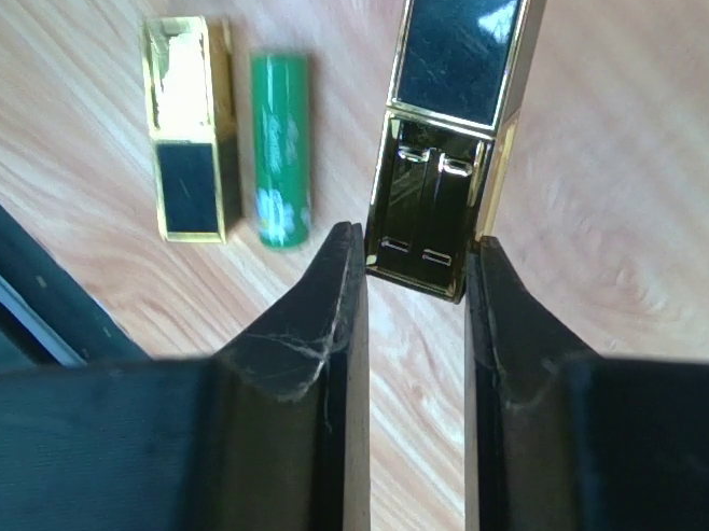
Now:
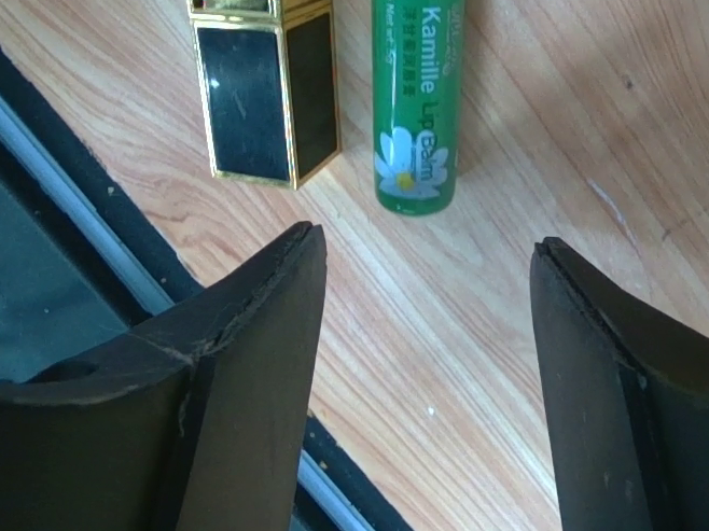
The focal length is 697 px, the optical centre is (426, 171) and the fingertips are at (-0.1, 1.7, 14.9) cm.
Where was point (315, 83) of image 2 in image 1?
[230, 174]
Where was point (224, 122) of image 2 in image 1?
[173, 201]
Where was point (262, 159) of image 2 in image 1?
[200, 223]
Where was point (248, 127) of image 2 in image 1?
[190, 203]
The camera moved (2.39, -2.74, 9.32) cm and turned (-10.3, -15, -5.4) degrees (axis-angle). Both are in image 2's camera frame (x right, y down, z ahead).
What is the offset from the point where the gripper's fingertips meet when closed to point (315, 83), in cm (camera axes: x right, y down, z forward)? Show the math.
Match in image 1: (230, 174)
Lens distortion: small
Corrected for the turn = (230, 174) rotated by (10.3, 15, 5.4) degrees = (422, 39)
Shift in x = 422 - 315 = 107 px
Pixels from centre = 422 - 426 = -4 px
Depth = (focal length * move right - pixels from centre * move ahead) / shift = (697 * 2.39 - (-4) * 9.32) / 107 = (1665.83 - (-37.28)) / 107 = 1703.11 / 107 = 15.9 cm
Right of the camera = (x - centre x) * depth / focal length = (315 - 426) * 15.9 / 697 = -2.5 cm
Down from the camera = (y - centre y) * depth / focal length = (83 - 171) * 15.9 / 697 = -2.0 cm
From the fingertips = (right, down, depth) - fingertips = (-2.5, -2.0, 15.9) - (-0.1, 1.7, 14.9) = (-2.4, -3.7, 1.0) cm
Between the fingers? no
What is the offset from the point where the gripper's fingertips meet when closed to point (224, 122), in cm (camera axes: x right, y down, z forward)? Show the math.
Match in image 1: (173, 201)
Lens distortion: small
Corrected for the turn = (173, 201) rotated by (10.3, 15, 5.4) degrees = (368, 62)
Shift in x = 368 - 224 = 144 px
Pixels from centre = 368 - 426 = -58 px
Depth = (focal length * move right - pixels from centre * move ahead) / shift = (697 * 2.39 - (-58) * 9.32) / 144 = (1665.83 - (-540.56)) / 144 = 2206.39 / 144 = 15.3 cm
Right of the camera = (x - centre x) * depth / focal length = (224 - 426) * 15.3 / 697 = -4.4 cm
Down from the camera = (y - centre y) * depth / focal length = (122 - 171) * 15.3 / 697 = -1.1 cm
From the fingertips = (right, down, depth) - fingertips = (-4.4, -1.1, 15.3) - (-0.1, 1.7, 14.9) = (-4.3, -2.8, 0.4) cm
Between the fingers? no
